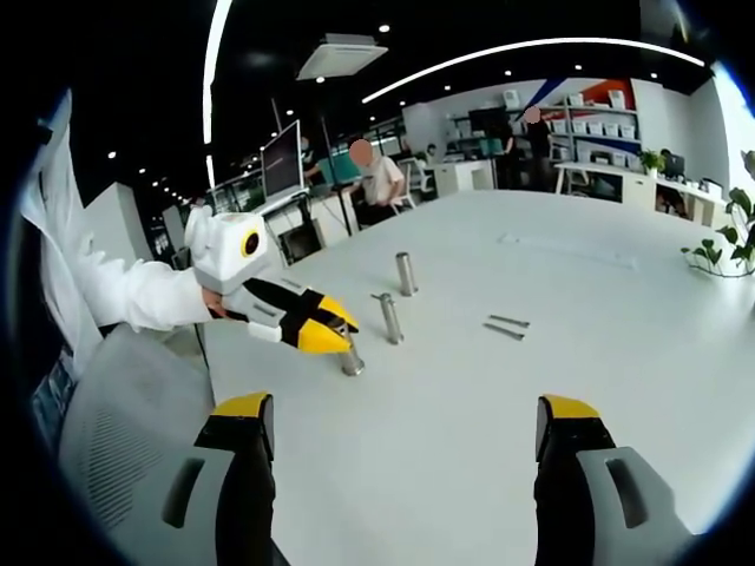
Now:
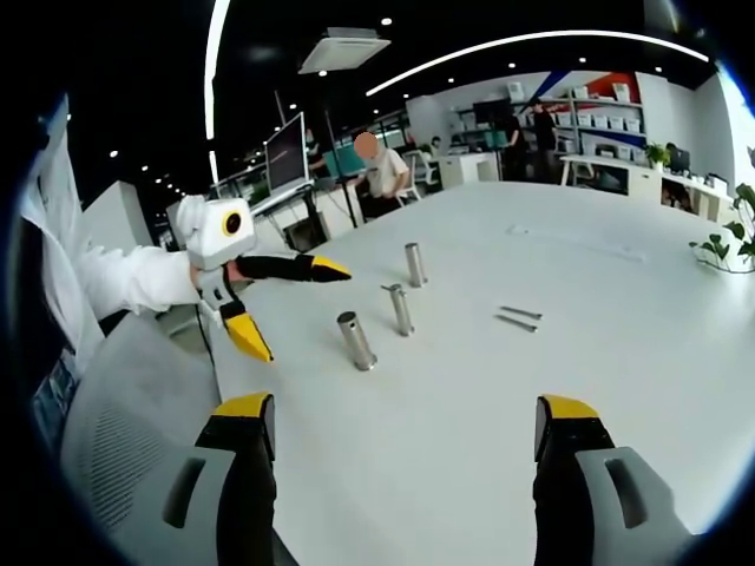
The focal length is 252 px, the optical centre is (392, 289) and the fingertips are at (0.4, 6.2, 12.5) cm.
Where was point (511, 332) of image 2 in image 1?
[499, 340]
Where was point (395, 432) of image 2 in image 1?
[384, 435]
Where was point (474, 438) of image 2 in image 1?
[462, 442]
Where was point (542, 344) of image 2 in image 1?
[531, 351]
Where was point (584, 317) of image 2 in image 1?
[573, 324]
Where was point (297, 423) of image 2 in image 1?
[289, 426]
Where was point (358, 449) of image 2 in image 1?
[347, 452]
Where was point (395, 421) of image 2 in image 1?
[384, 425]
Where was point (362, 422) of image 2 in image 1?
[352, 426]
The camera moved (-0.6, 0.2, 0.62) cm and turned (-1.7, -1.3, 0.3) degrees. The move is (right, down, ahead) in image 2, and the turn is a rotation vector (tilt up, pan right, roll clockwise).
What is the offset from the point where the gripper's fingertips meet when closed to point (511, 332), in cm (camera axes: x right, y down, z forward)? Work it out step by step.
In image 1: (499, 340)
Lens distortion: small
Without the rotation = (499, 340) rotated by (1.7, 1.3, -0.3) degrees = (505, 332)
Shift in x = 505 - 511 = -6 px, too small to triangulate
Depth by eye ≈ 24.6 cm
Right of the camera ≈ 12.8 cm
Down from the camera ≈ 4.7 cm
From the fingertips = (right, down, depth) - fingertips = (12.8, 4.7, 24.6) - (0.4, 6.2, 12.5) = (12.4, -1.5, 12.1) cm
Between the fingers? no
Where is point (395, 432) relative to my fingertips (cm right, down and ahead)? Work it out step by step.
In image 1: (384, 435)
Lens distortion: too large to triangulate
Depth by eye ≈ 18.2 cm
Right of the camera ≈ 0.3 cm
Down from the camera ≈ 11.7 cm
From the fingertips = (right, down, depth) - fingertips = (0.3, 11.7, 18.2) - (0.4, 6.2, 12.5) = (-0.1, 5.5, 5.7) cm
Between the fingers? no
